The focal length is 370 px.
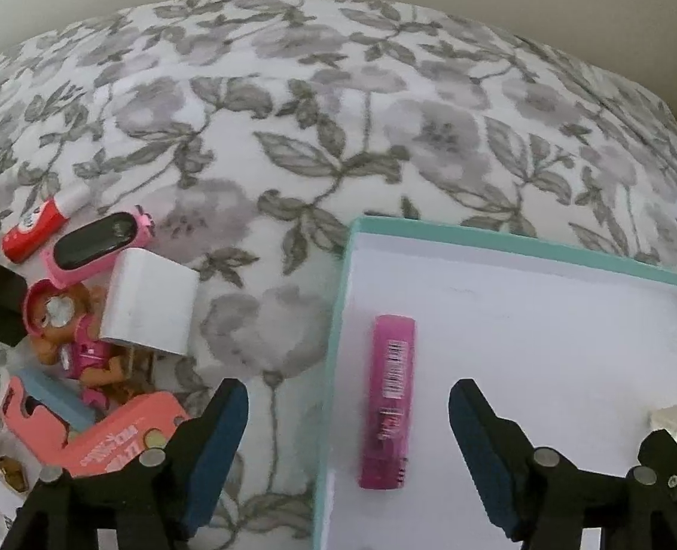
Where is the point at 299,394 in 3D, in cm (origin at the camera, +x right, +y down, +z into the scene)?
(-1.9, 5.7, 17.0)

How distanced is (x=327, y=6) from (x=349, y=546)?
42.6cm

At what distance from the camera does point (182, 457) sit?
0.071m

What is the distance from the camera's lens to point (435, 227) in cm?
17.2

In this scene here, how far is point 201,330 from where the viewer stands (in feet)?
0.587

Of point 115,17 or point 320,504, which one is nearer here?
point 320,504

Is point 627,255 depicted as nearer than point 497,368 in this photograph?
No

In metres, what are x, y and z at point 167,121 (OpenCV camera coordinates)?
(-0.122, -0.111, 0.227)

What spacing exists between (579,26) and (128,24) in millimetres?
526

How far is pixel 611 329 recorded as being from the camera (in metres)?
0.185

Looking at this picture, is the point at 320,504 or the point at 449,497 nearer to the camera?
the point at 320,504

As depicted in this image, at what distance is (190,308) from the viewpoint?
6.62 inches

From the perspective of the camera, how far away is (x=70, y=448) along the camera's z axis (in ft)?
0.391

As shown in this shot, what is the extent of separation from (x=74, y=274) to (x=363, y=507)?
0.175m

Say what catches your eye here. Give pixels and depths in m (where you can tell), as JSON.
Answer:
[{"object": "coral-coloured case", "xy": [120, 436], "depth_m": 0.129}, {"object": "pink tube", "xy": [387, 402], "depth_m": 0.156}, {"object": "red tube", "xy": [33, 233], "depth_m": 0.178}, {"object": "pink fitness band", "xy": [99, 244]}, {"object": "floral bedspread", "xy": [287, 131], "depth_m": 0.228}, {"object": "white charger block", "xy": [149, 311], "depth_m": 0.148}]

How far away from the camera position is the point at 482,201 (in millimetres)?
215

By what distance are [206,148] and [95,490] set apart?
211mm

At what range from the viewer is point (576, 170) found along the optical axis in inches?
8.91
